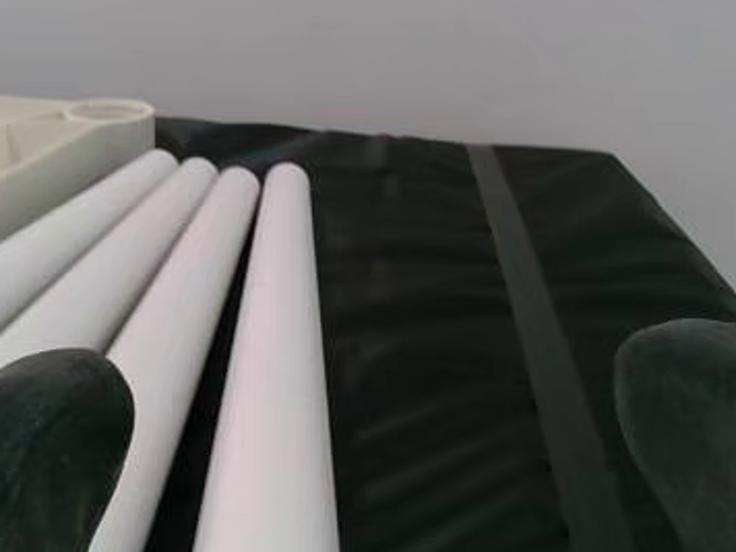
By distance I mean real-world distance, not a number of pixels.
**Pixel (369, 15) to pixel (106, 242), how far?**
0.345m

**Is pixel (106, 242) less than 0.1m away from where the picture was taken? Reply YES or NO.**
NO

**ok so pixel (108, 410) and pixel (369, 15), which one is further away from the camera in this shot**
pixel (369, 15)

